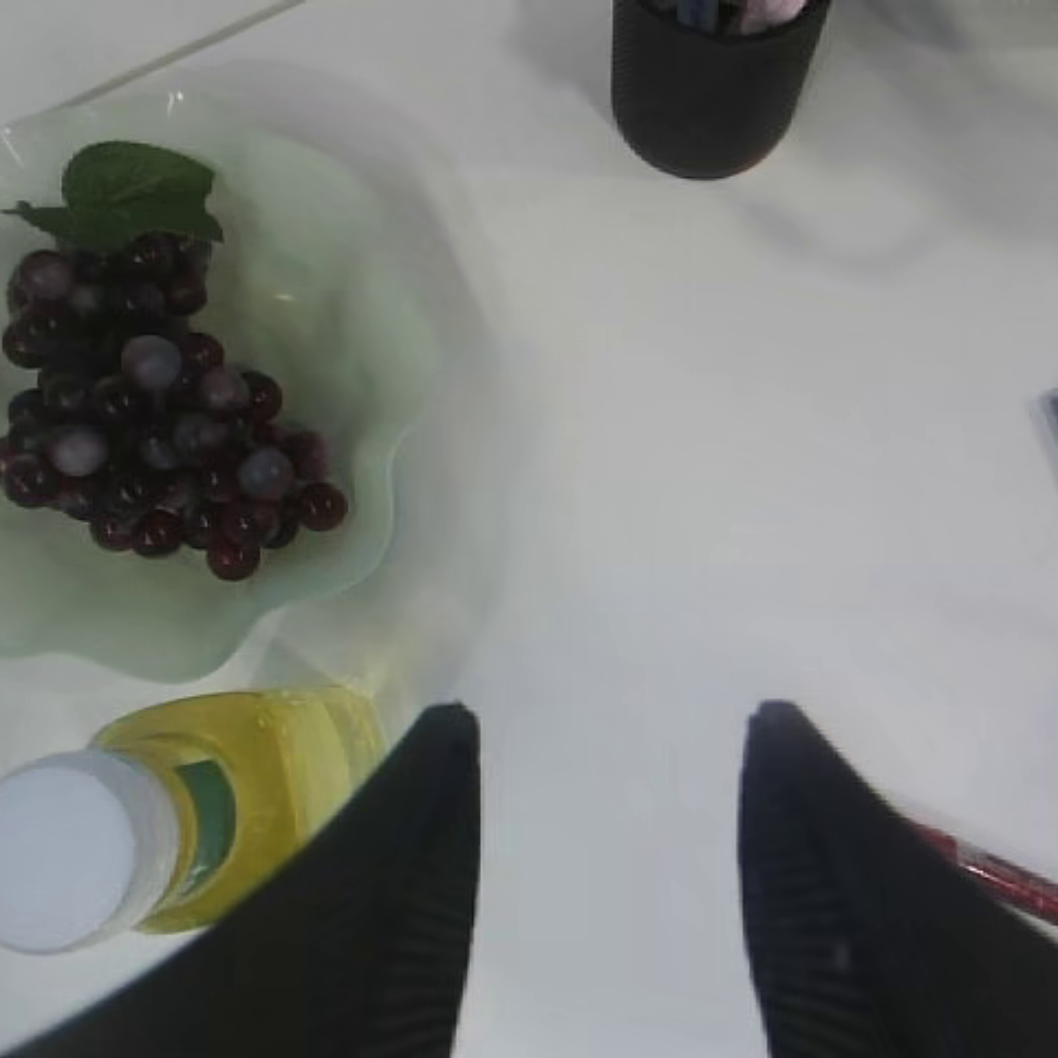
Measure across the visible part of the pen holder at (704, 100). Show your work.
Physical span ≈ 7.4 cm
Edge pixels: (613, 89), (801, 89)
Span in pixels = 801 - 613 = 188 px
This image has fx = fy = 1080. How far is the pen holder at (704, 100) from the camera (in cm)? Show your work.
Distance = focal length · physical span / span in pixels = 1080 · 7.4 / 188 = 42.5 cm
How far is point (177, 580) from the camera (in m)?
0.418
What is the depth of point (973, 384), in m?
0.451
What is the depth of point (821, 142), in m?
0.472
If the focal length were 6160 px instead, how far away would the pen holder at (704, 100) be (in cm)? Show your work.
Distance = focal length · physical span / span in pixels = 6160 · 7.4 / 188 = 242.5 cm
